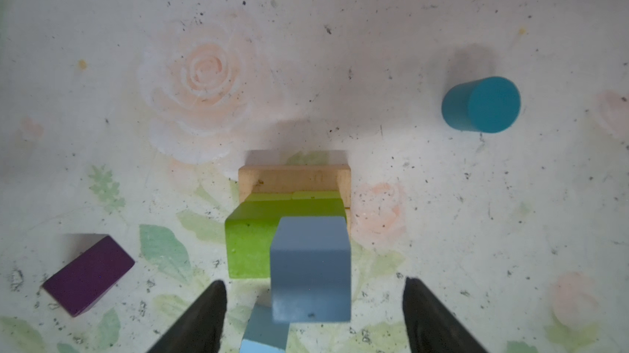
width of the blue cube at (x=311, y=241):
3 cm
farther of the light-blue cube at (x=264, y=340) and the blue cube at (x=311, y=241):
The light-blue cube
